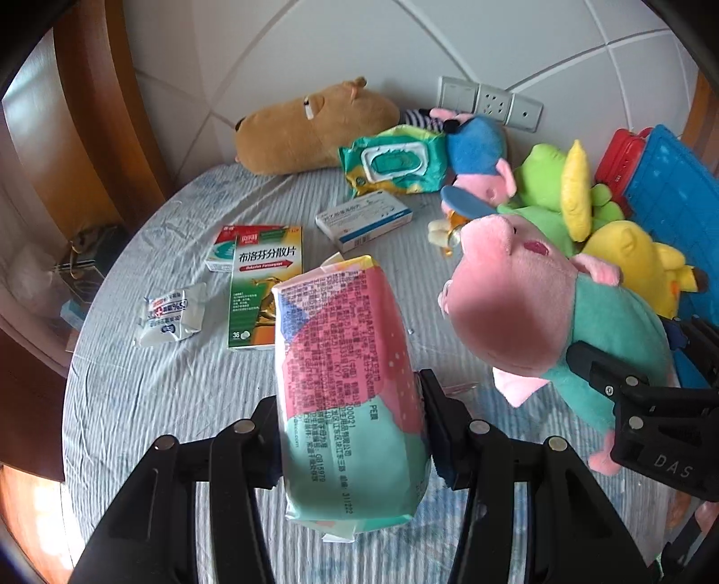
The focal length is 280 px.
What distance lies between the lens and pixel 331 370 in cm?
7.6

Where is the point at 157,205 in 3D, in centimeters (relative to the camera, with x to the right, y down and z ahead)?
(-46.5, -22.8, 48.5)

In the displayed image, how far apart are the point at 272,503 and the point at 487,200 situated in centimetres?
45.1

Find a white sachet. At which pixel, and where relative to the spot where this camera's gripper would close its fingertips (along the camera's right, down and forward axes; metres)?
(174, 316), offset (-0.213, -0.020, 0.139)

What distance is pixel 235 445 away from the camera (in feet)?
0.22

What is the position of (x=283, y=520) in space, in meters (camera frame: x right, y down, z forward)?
(-0.069, 0.198, 0.189)

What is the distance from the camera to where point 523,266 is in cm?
12.7

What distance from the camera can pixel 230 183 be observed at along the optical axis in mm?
461

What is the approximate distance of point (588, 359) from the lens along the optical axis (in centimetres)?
10.1

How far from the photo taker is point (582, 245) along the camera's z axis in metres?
0.27

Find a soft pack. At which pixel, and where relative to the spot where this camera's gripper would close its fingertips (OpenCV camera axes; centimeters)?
(345, 381), offset (-0.4, -1.4, -5.6)

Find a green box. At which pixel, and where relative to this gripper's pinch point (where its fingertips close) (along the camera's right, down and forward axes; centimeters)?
(262, 288), offset (-10.5, -5.2, 15.8)

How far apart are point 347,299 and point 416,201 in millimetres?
388

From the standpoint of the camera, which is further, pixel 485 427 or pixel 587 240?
pixel 587 240

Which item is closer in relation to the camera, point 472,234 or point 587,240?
point 472,234

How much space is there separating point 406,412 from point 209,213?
1.556ft

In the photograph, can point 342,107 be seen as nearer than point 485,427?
No

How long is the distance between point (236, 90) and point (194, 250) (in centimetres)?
35.7

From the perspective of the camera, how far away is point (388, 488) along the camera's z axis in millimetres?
63

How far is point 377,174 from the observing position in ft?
1.29
